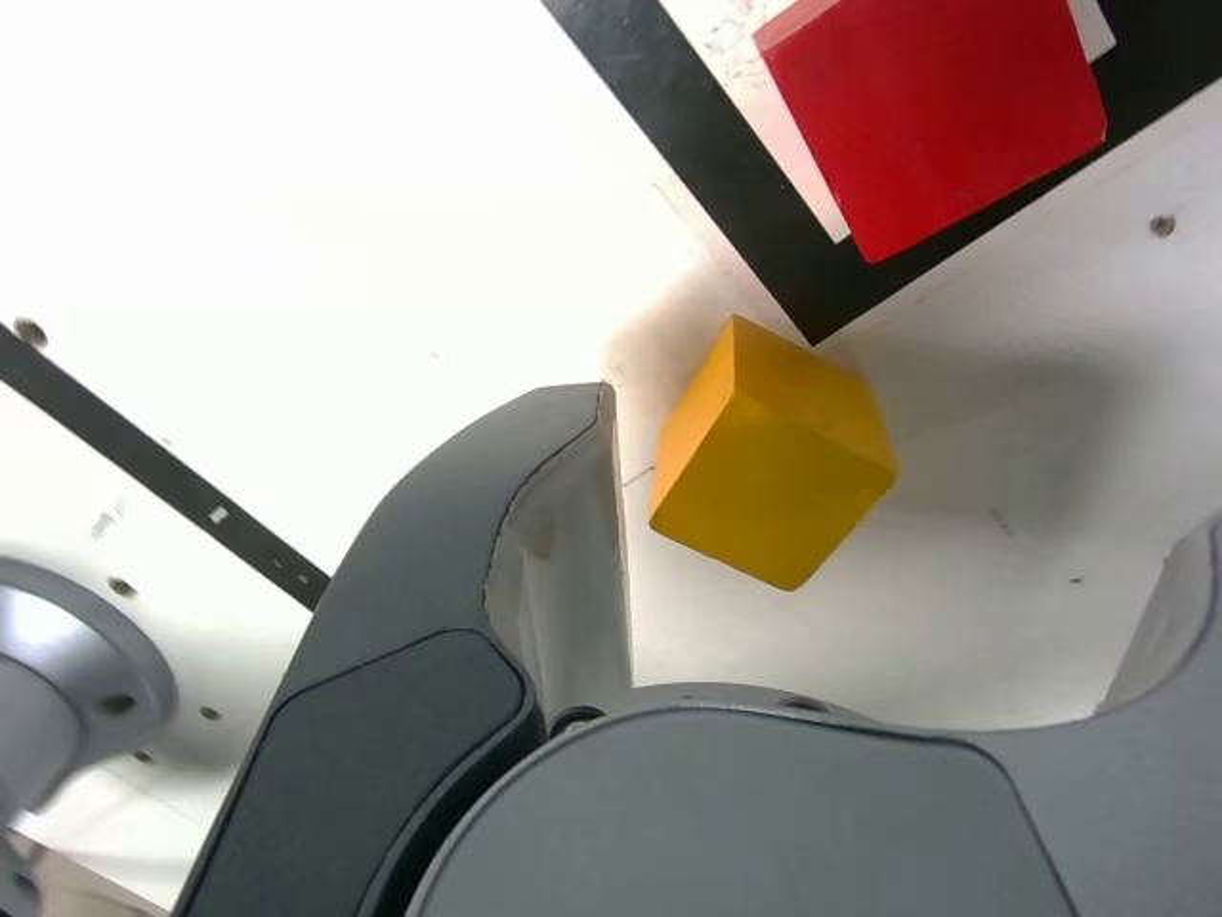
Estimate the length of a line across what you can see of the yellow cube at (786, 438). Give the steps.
Actual size ~ 5.3 cm
Edge pixels: (725, 562), (824, 362)
Apparent size = sqrt((824 - 725)**2 + (562 - 362)**2) = 223 px
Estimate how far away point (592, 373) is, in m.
0.20
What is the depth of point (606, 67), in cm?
15.5
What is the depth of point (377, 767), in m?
0.06
